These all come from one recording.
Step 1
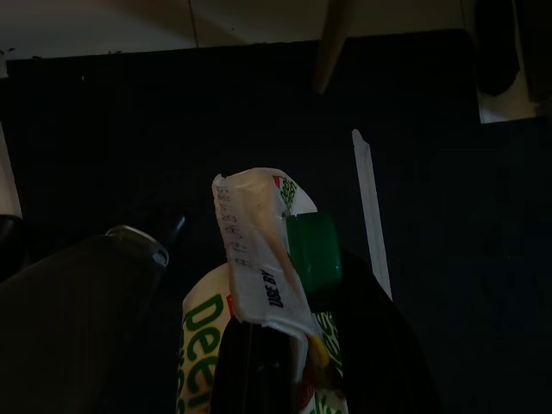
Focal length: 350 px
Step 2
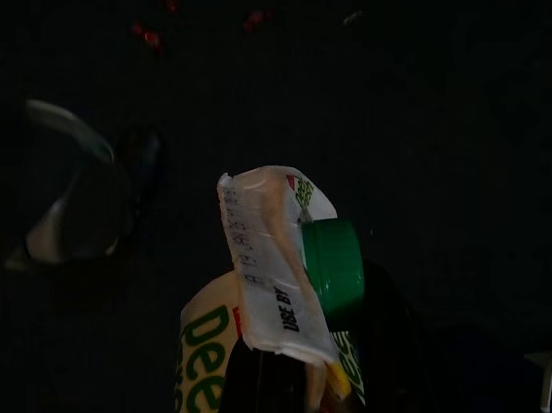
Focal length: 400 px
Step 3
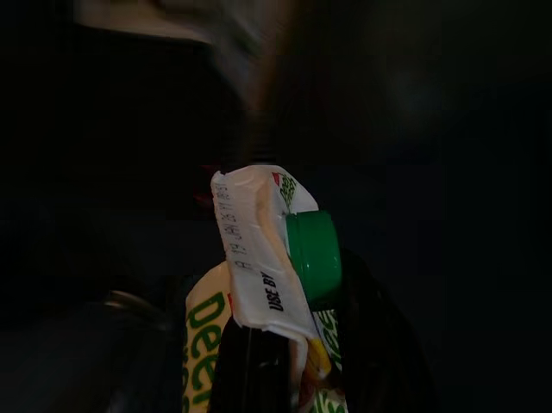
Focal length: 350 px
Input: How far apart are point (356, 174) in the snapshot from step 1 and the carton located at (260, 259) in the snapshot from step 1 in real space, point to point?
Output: approximately 655 millimeters
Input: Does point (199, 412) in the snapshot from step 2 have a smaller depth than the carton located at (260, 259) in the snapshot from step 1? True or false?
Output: false
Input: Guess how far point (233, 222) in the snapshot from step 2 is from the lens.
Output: approximately 90 millimeters
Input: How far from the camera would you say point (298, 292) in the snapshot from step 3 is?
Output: approximately 70 millimeters
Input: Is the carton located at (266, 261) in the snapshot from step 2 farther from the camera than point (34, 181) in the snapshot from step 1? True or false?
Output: false
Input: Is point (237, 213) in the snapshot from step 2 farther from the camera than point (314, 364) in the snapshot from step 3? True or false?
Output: true
